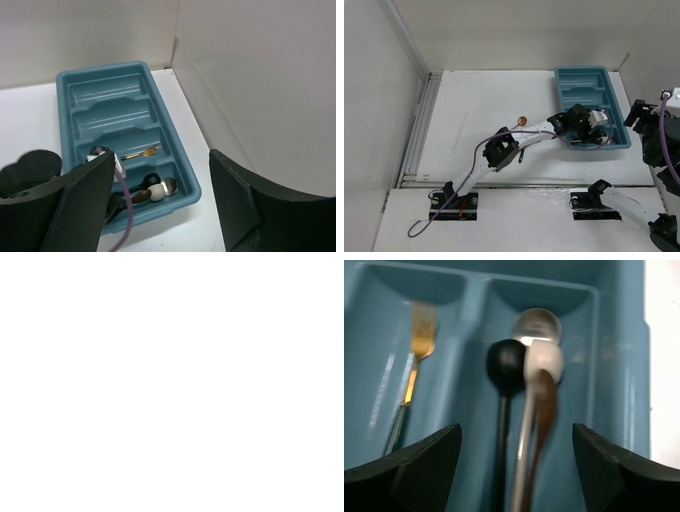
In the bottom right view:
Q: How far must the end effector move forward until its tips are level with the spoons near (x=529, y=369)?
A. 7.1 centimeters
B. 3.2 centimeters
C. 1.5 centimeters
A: A. 7.1 centimeters
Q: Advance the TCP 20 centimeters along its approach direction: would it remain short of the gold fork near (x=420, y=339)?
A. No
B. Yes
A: A. No
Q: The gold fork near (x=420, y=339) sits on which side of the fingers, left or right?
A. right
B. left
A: B. left
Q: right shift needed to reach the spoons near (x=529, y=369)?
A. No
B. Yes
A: B. Yes
